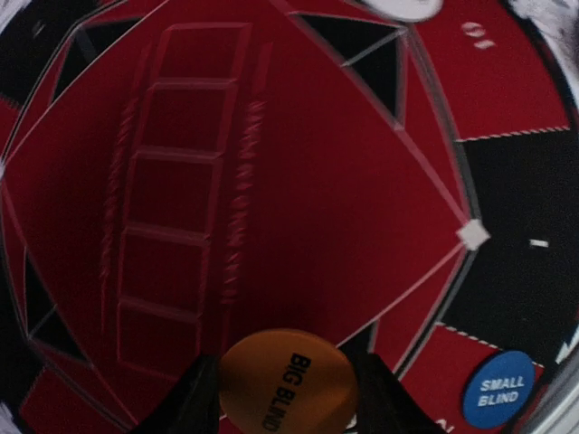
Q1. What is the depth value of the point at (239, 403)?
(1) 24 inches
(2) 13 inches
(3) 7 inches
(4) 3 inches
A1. (4) 3 inches

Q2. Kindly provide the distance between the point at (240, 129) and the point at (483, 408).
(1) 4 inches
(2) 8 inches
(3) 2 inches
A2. (2) 8 inches

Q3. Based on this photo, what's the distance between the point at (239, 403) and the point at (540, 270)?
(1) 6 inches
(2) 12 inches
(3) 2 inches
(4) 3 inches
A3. (1) 6 inches

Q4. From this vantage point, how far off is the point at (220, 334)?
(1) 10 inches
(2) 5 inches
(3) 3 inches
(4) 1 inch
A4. (2) 5 inches

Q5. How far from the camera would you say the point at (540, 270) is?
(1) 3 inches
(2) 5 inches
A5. (2) 5 inches

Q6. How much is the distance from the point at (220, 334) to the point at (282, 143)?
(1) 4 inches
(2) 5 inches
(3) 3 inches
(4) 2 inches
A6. (1) 4 inches

